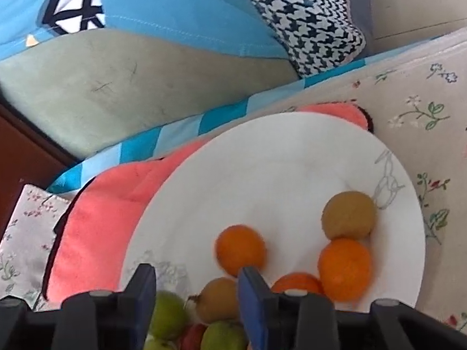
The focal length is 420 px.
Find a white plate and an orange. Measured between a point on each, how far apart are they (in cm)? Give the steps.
White plate: pixel (272, 171), depth ≈ 27.9 cm
Orange: pixel (241, 248), depth ≈ 23.1 cm
Difference in the image plane ≈ 5.1 cm
Depth difference = 27.9 − 23.1 = 4.8 cm
Straight-line distance = √(difference in the image plane² + depth difference²) = √(5.1² + 4.8²) = 7.0 cm
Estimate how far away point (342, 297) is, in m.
0.193
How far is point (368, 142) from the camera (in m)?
0.231
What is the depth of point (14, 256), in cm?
42.8
